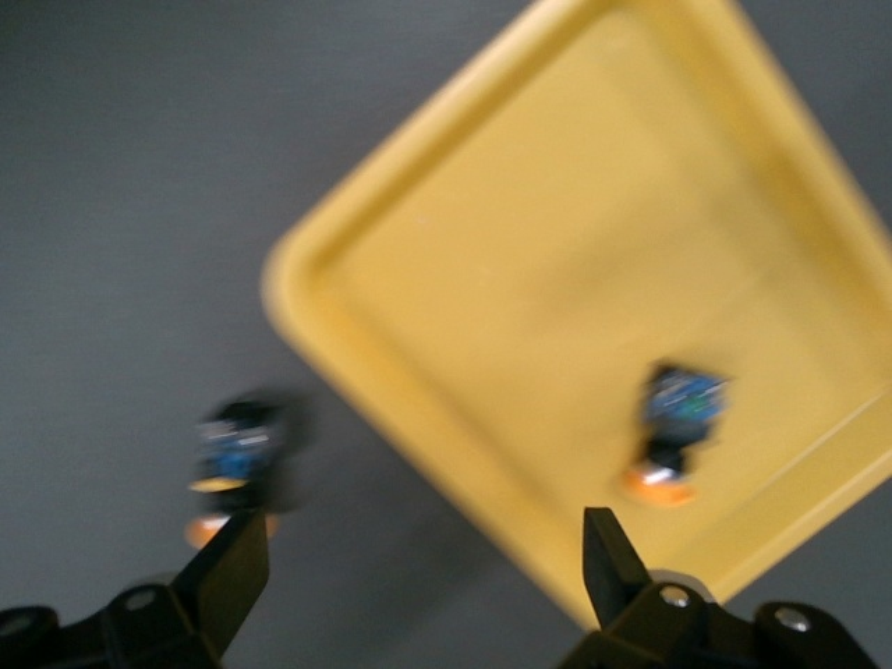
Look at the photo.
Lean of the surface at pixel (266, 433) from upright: 18°
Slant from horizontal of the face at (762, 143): 74°
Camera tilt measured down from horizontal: 76°
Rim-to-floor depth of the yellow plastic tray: 2.8 cm
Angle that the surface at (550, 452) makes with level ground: 0°
